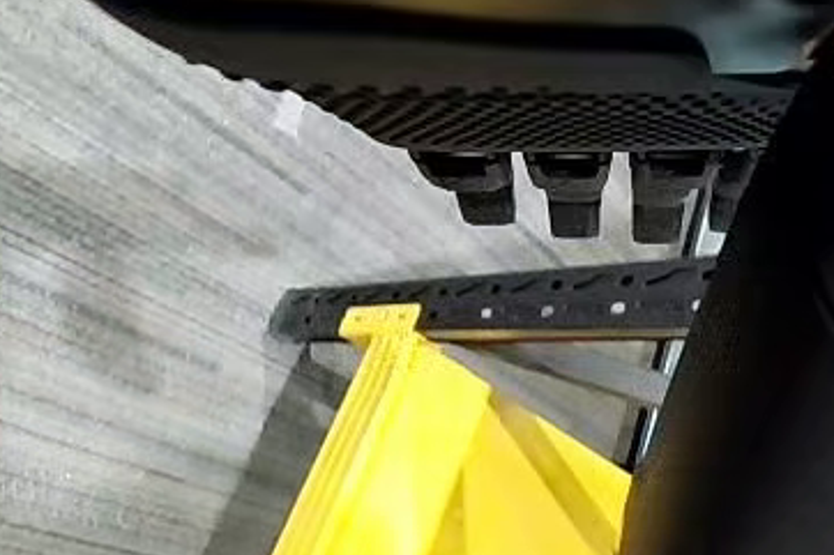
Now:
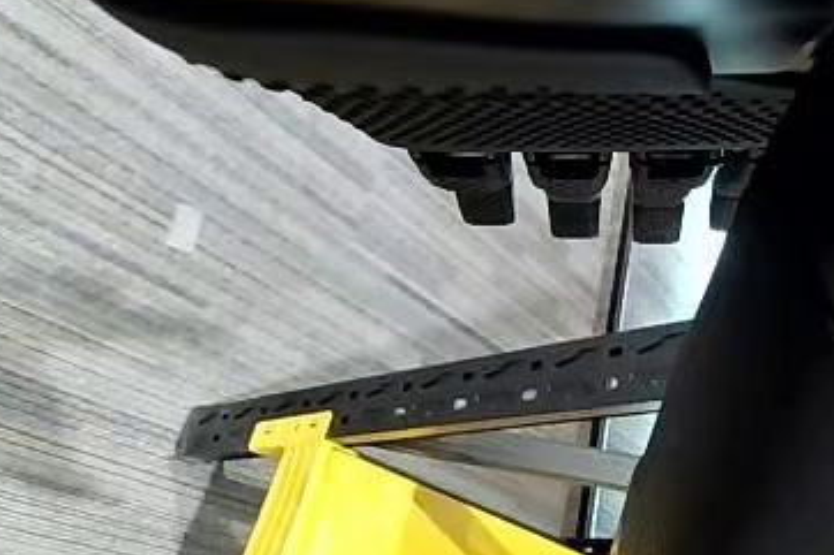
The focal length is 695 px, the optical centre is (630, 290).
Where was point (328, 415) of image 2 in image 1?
[417, 308]
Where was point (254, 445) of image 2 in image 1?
[344, 330]
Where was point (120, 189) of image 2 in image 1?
hidden
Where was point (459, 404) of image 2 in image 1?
[546, 311]
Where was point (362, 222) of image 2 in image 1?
hidden
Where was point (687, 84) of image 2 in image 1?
on the gripper
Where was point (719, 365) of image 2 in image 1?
on the gripper
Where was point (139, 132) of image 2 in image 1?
hidden
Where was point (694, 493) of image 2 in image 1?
on the gripper
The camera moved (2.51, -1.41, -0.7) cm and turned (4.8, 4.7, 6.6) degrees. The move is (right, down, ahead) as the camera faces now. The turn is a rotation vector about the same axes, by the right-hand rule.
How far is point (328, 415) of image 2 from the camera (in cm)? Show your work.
Same point in image 1: (417, 308)
Lens distortion: small
With the camera's turn undone = (417, 308) rotated by (-4.8, -4.7, -6.6) degrees = (358, 397)
Disparity in x = 358 − 328 = 30 px
Pixels from centre = 358 − 630 = -272 px
Depth = (focal length × move right − pixels from centre × move ahead) ÷ disparity = (695 × 2.51 − (-272) × (-0.7)) ÷ 30 = (1744.45 − 190.4) ÷ 30 = 1554.05 ÷ 30 = 51.8 cm
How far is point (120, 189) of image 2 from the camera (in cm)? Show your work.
Same point in image 1: hidden, so can't triangulate
Depth ≈ 59.6 cm
